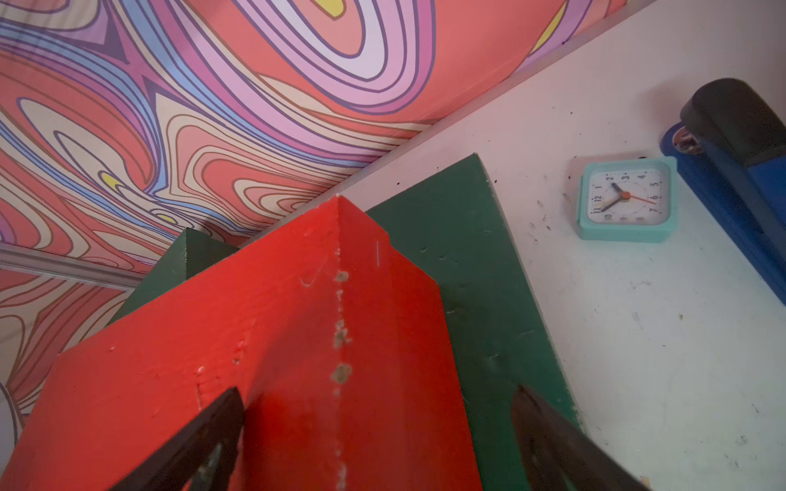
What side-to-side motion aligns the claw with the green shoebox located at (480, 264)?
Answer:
About 0.066 m right.
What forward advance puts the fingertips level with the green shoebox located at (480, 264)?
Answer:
Roughly 0.097 m.
